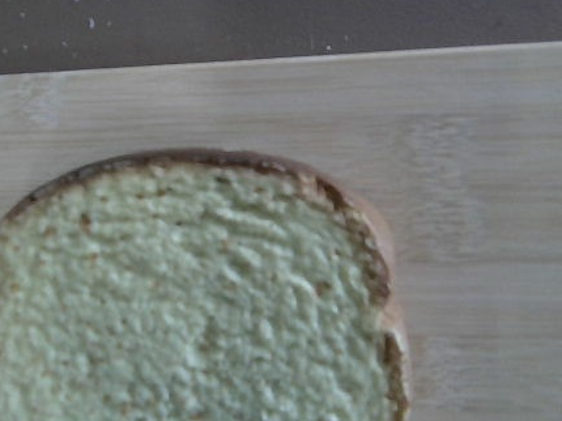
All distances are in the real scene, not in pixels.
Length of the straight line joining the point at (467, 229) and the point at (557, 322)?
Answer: 3.2 centimeters
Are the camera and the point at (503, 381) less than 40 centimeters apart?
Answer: yes
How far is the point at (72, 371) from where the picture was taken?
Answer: 14.7 centimeters
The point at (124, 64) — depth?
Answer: 18.4 centimeters
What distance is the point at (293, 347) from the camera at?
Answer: 14.2 centimeters
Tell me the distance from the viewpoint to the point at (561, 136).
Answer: 15.3 centimeters
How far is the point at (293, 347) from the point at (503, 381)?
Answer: 5.9 centimeters
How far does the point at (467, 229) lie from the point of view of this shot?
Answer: 15.8 centimeters
